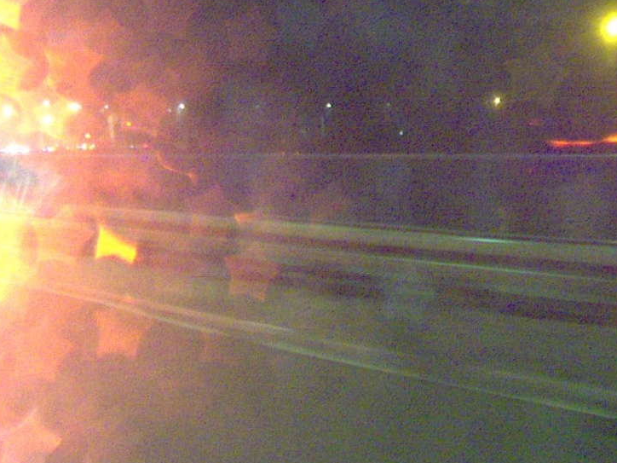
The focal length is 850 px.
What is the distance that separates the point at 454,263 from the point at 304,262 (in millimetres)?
1357

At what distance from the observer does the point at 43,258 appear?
10.3 m

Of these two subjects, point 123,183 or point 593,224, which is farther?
point 123,183

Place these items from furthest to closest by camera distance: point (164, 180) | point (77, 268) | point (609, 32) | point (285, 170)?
point (609, 32) → point (164, 180) → point (285, 170) → point (77, 268)

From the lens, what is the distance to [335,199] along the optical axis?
10642 mm

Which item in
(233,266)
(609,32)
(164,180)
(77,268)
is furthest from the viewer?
(609,32)

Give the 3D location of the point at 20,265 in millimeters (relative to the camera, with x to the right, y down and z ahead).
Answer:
(-3380, 382, 9961)

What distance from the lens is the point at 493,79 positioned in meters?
20.5

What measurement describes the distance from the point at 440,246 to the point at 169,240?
10.2 ft

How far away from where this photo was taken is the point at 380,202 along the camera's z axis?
33.7 ft

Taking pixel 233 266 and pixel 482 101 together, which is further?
pixel 482 101

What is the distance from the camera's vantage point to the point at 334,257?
678 centimetres

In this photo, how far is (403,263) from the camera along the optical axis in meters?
6.35

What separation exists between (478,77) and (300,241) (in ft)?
47.9

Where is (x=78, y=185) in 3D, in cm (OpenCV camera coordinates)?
(-404, -78, 1486)

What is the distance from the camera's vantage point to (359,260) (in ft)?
21.6

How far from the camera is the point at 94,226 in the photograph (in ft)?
30.1

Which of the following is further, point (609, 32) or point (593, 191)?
point (609, 32)

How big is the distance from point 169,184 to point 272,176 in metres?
2.37

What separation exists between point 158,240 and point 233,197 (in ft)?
12.3

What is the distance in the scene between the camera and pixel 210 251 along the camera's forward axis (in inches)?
312

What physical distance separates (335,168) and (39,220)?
3629 mm

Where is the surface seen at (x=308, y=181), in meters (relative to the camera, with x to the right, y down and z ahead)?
(-0.01, -0.63, 10.92)
